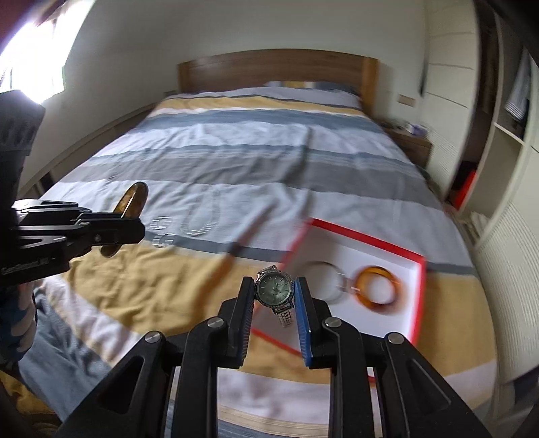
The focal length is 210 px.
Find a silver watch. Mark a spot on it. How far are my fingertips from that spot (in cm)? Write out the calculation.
Where the fingertips would meet: at (276, 287), depth ≈ 12.9 cm
Silver watch: at (275, 286), depth ≈ 11.9 cm
Ahead = object depth - fingertip depth = 11.9 - 12.9 = -1.0 cm
Right of the fingertips ≈ -0.1 cm
Down from the fingertips ≈ -0.3 cm
Total distance = √(ahead² + right² + down²) = √((-1.0)² + (-0.1)² + (-0.3)²) = 1.0 cm
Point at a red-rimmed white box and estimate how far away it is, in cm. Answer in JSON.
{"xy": [416, 303], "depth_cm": 23.0}
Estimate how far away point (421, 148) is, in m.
1.275
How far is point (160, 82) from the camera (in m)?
1.599
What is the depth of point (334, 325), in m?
0.076
